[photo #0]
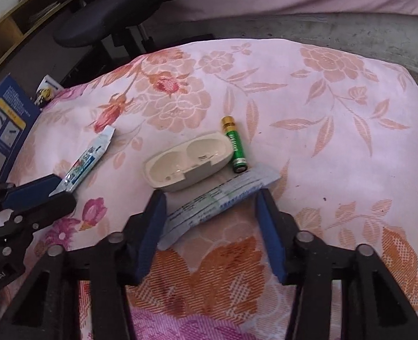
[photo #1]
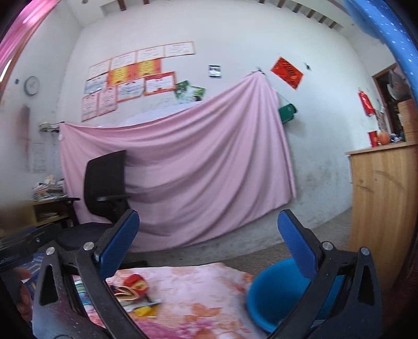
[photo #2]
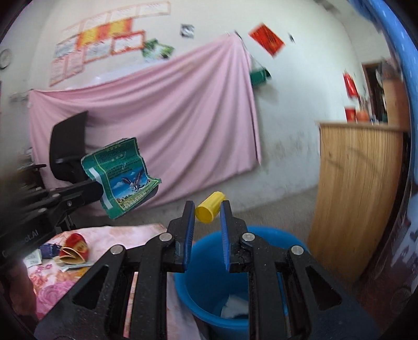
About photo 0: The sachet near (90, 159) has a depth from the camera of 14.7 centimetres.
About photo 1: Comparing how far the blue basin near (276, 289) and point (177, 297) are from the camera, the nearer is point (177, 297).
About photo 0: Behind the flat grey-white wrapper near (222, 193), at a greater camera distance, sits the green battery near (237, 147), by 2.2 centimetres.
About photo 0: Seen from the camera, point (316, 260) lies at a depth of 6.5 centimetres.
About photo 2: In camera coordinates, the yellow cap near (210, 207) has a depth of 12.1 centimetres.
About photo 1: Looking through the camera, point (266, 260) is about 98.0 centimetres away.
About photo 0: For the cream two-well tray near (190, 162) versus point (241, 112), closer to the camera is the cream two-well tray near (190, 162).
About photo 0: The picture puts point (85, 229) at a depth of 11.6 centimetres.
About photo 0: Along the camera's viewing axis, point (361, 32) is 62.2 centimetres out.
